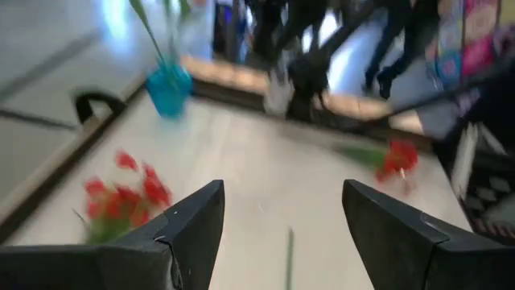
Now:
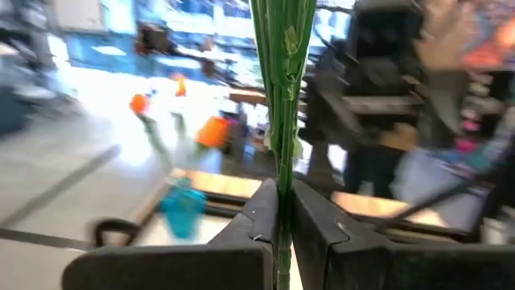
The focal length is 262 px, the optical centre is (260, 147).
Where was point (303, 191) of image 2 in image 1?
on the gripper
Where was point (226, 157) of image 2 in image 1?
[218, 53]
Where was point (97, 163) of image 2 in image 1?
[79, 47]
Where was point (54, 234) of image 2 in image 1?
[44, 115]
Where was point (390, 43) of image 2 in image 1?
moved
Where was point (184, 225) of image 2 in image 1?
[172, 104]
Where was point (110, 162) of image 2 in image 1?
[93, 47]
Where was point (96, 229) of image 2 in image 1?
[79, 100]
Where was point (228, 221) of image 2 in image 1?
[216, 107]
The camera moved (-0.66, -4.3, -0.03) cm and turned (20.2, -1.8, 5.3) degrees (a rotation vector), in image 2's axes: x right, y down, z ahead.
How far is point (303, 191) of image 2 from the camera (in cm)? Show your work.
In image 1: it moves with the camera, so can't triangulate
Estimated depth: about 9.2 cm
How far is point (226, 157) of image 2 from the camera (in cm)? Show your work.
In image 1: (218, 53)
Lens distortion: small
Corrected for the turn = (218, 53) rotated by (-20.2, 1.8, -5.3) degrees = (225, 153)
Parallax in y = 153 - 157 = -4 px, too small to triangulate
Estimated depth: about 250.6 cm
